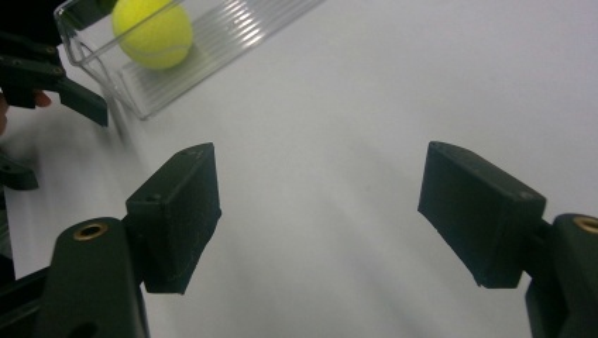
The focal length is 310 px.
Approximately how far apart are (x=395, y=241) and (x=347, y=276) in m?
0.04

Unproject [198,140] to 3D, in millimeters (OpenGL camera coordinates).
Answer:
(-83, 25, -256)

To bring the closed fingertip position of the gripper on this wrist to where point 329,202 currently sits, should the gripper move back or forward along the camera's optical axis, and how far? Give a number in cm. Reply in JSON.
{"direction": "forward", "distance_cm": 8.8}

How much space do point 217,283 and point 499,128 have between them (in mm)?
206

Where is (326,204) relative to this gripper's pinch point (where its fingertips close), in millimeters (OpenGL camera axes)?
(10, -15, -88)

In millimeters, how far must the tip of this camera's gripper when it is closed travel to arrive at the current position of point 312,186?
96

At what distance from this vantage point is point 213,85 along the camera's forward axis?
0.28 metres

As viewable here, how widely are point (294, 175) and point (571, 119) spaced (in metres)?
0.18

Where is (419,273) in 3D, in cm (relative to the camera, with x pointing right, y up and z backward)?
(6.8, -5.8, -16.9)

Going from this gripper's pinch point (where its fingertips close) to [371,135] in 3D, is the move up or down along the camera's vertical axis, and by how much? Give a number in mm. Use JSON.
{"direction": "up", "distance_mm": 32}

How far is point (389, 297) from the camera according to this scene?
167 millimetres

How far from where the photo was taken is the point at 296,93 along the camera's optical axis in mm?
253

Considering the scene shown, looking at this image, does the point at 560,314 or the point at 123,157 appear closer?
the point at 560,314

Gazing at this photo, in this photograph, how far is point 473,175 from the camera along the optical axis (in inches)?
3.21

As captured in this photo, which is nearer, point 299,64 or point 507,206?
point 507,206

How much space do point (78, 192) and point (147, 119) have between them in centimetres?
8.6

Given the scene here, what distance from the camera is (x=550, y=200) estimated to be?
0.17 metres

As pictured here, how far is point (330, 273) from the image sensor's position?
0.585ft

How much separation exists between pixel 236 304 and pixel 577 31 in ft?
0.98

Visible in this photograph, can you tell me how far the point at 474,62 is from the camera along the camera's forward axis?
0.23 metres

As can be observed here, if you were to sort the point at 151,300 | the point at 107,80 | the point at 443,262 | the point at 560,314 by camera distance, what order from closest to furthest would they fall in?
the point at 560,314
the point at 443,262
the point at 151,300
the point at 107,80

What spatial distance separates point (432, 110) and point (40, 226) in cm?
32.7

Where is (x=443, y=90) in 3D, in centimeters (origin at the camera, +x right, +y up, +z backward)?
(10.5, 5.7, -22.0)

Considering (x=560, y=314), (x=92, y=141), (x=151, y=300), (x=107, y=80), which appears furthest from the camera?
(x=92, y=141)

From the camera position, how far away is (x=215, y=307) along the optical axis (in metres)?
0.19

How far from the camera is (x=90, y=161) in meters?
0.28

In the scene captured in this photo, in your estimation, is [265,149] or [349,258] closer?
[349,258]
